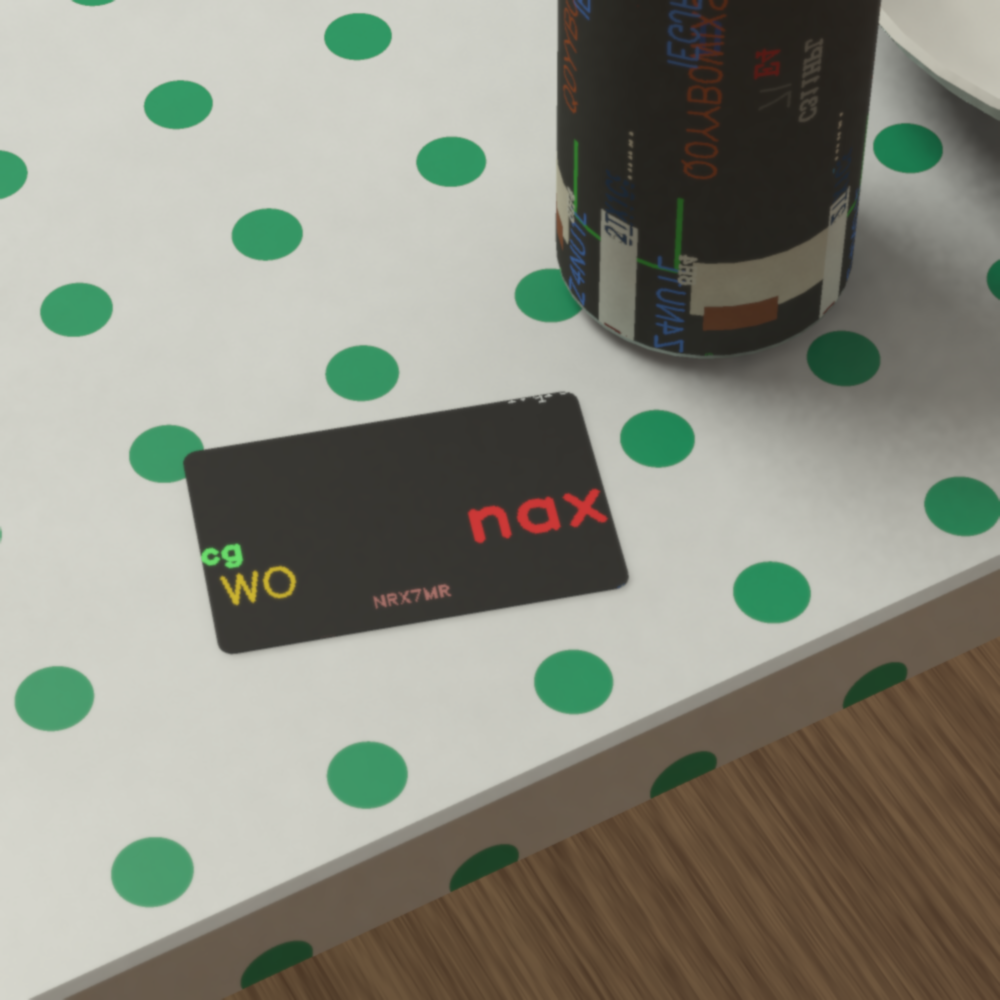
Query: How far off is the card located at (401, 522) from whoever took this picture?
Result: 712 mm
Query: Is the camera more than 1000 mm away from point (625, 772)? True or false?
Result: false
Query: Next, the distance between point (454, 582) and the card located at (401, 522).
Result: 19 mm
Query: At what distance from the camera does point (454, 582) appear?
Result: 702 mm
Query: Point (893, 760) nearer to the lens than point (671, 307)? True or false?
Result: false
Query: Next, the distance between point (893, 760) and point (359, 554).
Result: 1069 mm
